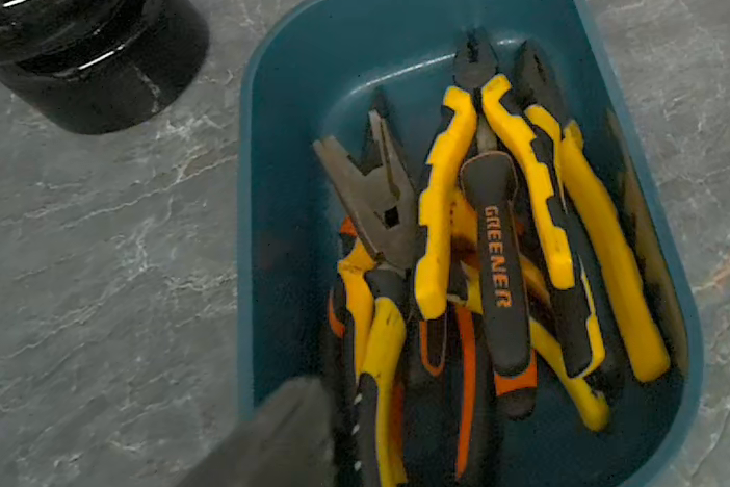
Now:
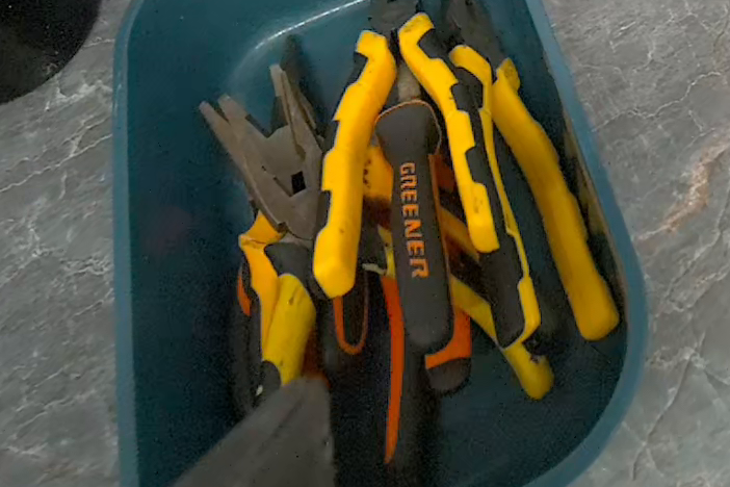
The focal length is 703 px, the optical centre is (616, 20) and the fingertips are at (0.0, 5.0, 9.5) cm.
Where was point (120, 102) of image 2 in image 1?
[236, 136]
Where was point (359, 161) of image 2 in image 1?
[447, 202]
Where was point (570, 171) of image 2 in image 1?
[628, 225]
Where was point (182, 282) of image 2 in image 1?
[280, 300]
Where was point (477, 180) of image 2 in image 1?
[557, 224]
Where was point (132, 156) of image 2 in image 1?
[253, 184]
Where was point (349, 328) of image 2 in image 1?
[432, 351]
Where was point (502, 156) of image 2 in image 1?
[568, 207]
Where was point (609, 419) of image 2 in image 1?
[662, 456]
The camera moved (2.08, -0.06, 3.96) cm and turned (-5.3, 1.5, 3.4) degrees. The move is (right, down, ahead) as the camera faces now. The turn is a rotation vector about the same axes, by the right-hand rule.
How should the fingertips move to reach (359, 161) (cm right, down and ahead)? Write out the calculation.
Same point in image 1: (447, 202)
Lens distortion: small
Without the rotation = (447, 202) rotated by (5.3, -1.5, -3.4) degrees = (440, 145)
Parallax in x = 440 − 359 = 81 px
Pixels from centre = 440 − 616 = -176 px
Depth = (focal length × move right − pixels from centre × move ahead) / parallax = (703 × 2.08 − (-176) × 3.96) / 81 = (1462.24 − (-696.96)) / 81 = 2159.2 / 81 = 26.7 cm
Right of the camera ≈ -9.8 cm
Down from the camera ≈ 5.0 cm
Offset = (right, down, depth) − fingertips = (-9.8, 5.0, 26.7) − (0.0, 5.0, 9.5) = (-9.8, 0.0, 17.2) cm
Would the fingertips close on that exact spot? no
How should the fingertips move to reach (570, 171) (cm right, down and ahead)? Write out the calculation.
Same point in image 1: (628, 225)
Lens distortion: small
Without the rotation = (628, 225) rotated by (5.3, -1.5, -3.4) degrees = (619, 156)
Parallax in x = 619 − 570 = 49 px
Pixels from centre = 619 − 616 = 3 px
Depth = (focal length × move right − pixels from centre × move ahead) / parallax = (703 × 2.08 − 3 × 3.96) / 49 = (1462.24 − 11.88) / 49 = 1450.36 / 49 = 29.6 cm
Right of the camera ≈ -1.9 cm
Down from the camera ≈ 5.9 cm
Offset = (right, down, depth) − fingertips = (-1.9, 5.9, 29.6) − (0.0, 5.0, 9.5) = (-1.9, 0.9, 20.1) cm
Would the fingertips close on that exact spot? no
